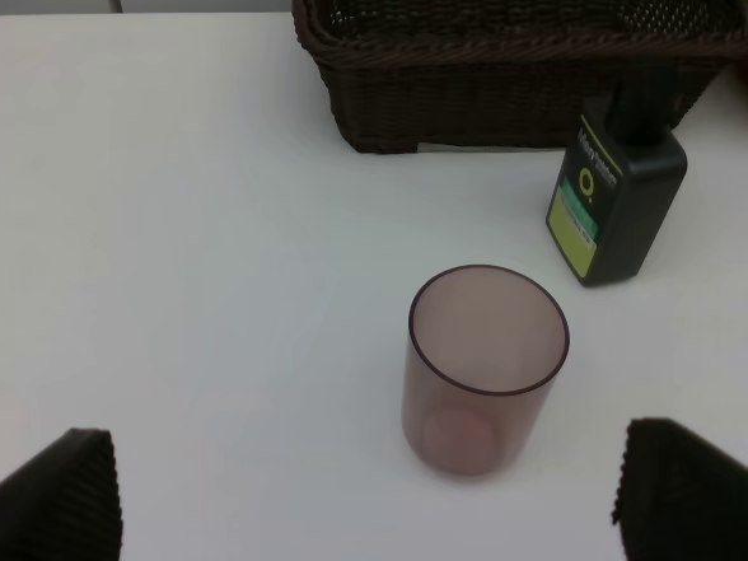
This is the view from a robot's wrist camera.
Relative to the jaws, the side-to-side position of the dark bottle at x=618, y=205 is 0.140 meters right.
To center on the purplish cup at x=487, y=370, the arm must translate right.
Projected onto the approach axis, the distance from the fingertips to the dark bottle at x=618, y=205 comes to 0.281 meters.
